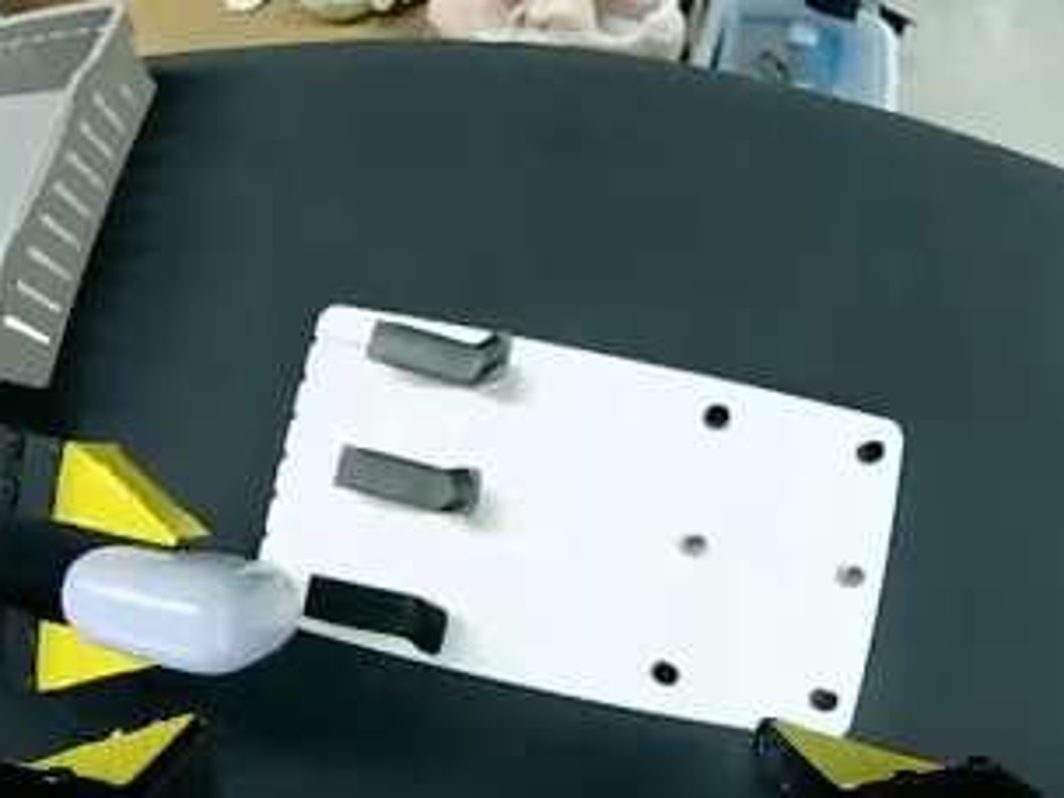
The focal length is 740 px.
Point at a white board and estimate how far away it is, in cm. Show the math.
Pixel: (666, 551)
Edge pixels: (545, 688), (619, 360)
Span in the image = sqrt((619 - 545)^2 + (688 - 360)^2) = 336 px
Physical span: about 15.8 cm
Distance from the camera = focal length * physical span / span in the image = 740 * 15.8 / 336 = 34.8 cm
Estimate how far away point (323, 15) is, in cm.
67.2
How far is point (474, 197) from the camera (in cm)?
37.5
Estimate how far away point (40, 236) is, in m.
0.34
